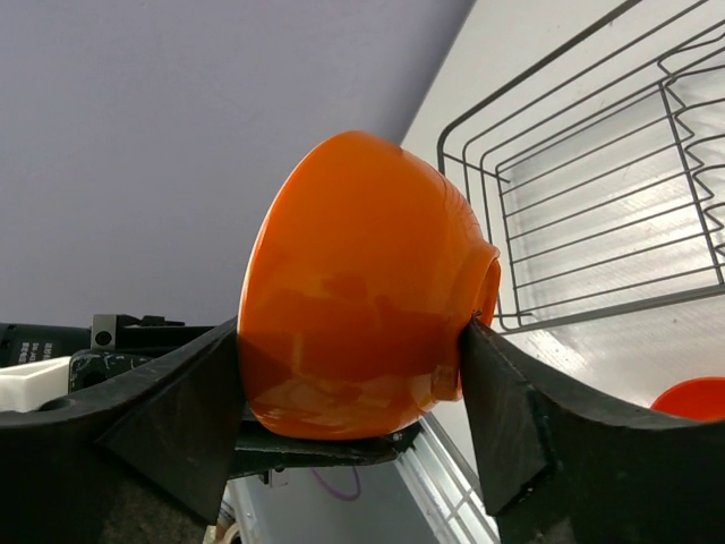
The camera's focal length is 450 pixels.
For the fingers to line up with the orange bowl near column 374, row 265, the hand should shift 0.6 cm right.
